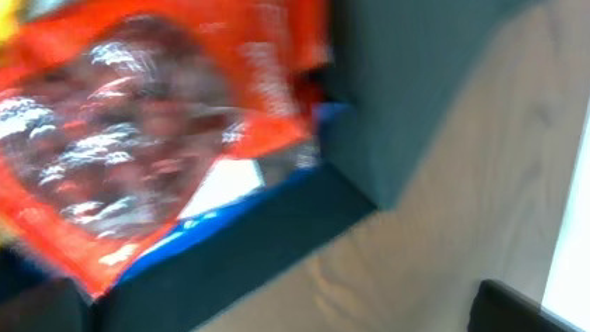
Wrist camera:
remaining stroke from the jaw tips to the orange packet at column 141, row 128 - 0.06 m
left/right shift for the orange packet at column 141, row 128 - left by 0.04 m
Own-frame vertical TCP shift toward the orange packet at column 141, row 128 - up
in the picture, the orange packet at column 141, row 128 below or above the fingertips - above
